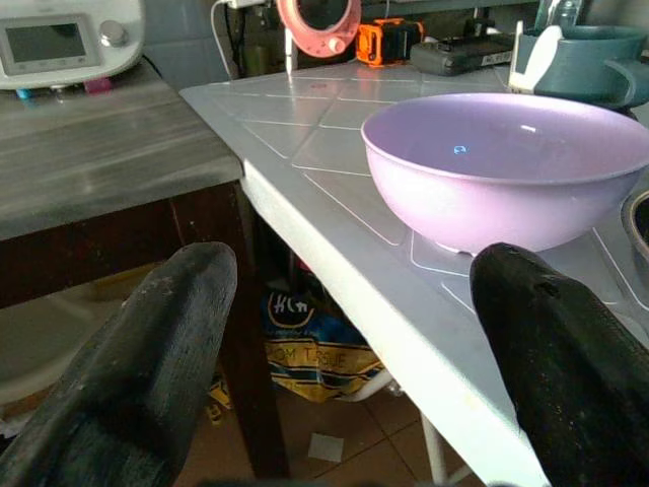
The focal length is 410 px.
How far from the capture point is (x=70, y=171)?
363 mm

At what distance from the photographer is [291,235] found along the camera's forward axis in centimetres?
30.5

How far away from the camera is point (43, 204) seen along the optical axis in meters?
0.314

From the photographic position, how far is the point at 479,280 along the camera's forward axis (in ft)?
0.319

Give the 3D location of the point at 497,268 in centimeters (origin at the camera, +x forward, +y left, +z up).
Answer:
(9.0, -3.8, -0.5)

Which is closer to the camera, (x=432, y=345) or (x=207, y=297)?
(x=207, y=297)

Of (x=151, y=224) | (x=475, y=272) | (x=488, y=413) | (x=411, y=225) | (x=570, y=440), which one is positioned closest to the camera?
(x=570, y=440)

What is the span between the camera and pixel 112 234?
35.3 cm

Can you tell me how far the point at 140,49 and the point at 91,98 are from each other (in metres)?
0.115

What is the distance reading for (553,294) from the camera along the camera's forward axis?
73 millimetres

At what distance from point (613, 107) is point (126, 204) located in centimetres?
36.4

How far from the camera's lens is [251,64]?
838 mm

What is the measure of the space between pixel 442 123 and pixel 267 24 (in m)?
0.529

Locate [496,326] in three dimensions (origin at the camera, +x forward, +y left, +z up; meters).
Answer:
(0.088, -0.036, -0.018)

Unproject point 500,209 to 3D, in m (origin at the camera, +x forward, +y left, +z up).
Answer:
(0.173, -0.073, 0.015)

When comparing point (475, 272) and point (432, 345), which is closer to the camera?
point (475, 272)

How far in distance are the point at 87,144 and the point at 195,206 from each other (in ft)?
0.488

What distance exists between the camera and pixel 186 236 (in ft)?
1.288

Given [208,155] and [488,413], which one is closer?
[488,413]

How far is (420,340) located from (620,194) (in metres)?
0.106

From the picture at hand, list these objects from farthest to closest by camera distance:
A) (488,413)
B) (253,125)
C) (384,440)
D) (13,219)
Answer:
(384,440), (253,125), (13,219), (488,413)

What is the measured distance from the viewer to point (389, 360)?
0.698 ft

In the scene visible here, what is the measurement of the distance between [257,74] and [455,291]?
0.769 metres
